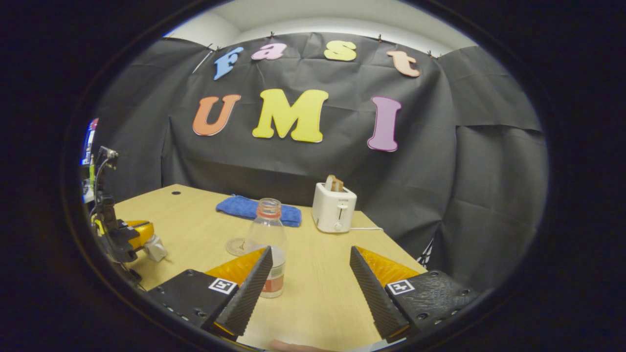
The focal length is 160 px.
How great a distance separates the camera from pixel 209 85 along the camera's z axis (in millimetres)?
739

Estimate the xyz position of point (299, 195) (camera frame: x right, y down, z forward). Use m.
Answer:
(-0.072, 0.088, 0.768)

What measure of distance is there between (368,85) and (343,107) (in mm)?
227

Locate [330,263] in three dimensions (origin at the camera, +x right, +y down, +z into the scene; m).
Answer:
(0.044, 0.247, 0.353)

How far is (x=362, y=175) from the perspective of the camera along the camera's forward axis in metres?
0.731

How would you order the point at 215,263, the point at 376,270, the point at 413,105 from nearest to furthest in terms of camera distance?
the point at 376,270 < the point at 215,263 < the point at 413,105

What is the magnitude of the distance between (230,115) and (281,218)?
0.715 metres

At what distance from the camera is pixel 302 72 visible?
68.3 cm

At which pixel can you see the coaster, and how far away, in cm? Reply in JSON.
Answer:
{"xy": [237, 246], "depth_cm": 36.3}

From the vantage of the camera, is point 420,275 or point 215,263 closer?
point 420,275

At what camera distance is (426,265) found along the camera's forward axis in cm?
58.4

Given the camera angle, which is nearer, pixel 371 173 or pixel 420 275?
pixel 420 275

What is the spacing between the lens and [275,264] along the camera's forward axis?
0.181m

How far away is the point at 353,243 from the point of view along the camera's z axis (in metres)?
0.473

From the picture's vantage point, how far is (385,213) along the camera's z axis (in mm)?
722

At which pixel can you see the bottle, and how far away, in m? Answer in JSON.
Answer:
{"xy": [268, 230], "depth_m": 0.179}

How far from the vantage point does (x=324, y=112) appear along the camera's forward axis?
0.697 metres

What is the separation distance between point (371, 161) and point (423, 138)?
12.26 inches

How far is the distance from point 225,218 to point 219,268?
0.509 m
